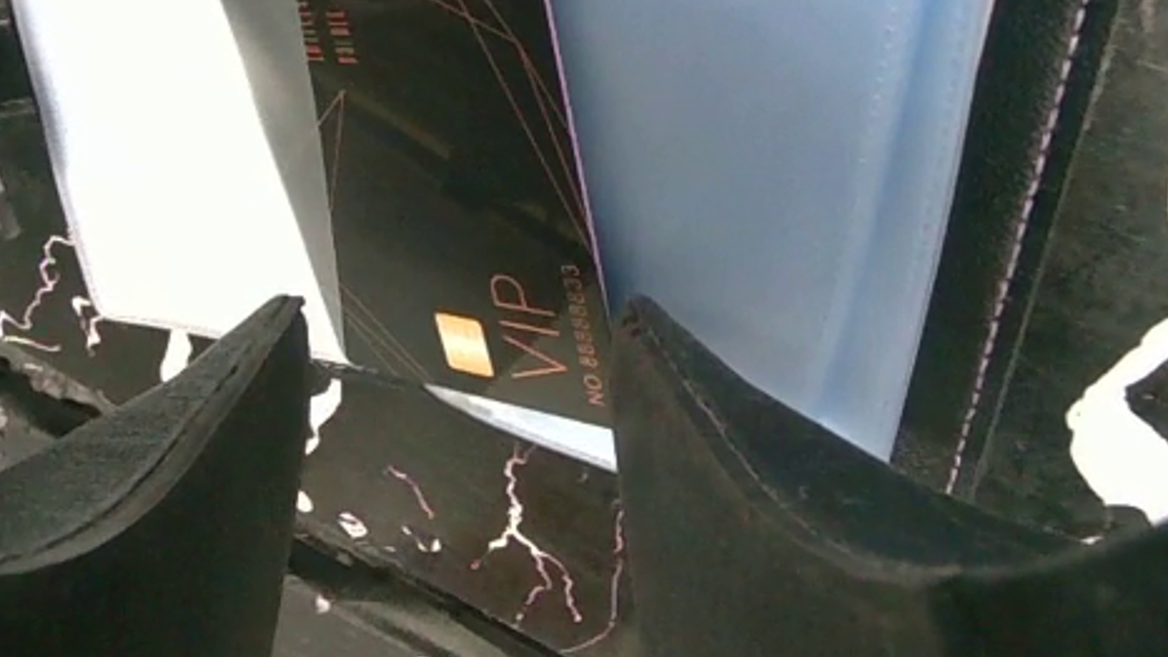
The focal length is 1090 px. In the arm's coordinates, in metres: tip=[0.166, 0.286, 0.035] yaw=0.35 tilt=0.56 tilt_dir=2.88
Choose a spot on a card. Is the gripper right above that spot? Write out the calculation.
Card: at (412, 114)
Going straight down, the gripper lands at: (481, 284)
Offset right in the image ≈ -0.011 m
Offset up in the image ≈ 0.026 m
Image right, in the arm's axes = (cos(yaw), sin(yaw)) = (cos(0.35), sin(0.35)) = (0.939, 0.343)
Image up, in the arm's axes = (-sin(yaw), cos(yaw)) = (-0.343, 0.939)
Move = offset right * image right + offset up * image up = -0.011 * (0.939, 0.343) + 0.026 * (-0.343, 0.939) = (-0.019, 0.021) m
Goal = tip + move = (0.166, 0.286) + (-0.019, 0.021) = (0.147, 0.307) m
Length of the move = sqrt((-0.019)^2 + 0.021^2) = 0.028 m
Lined up (within 0.02 m)? 0.028 >= 0.02, so no
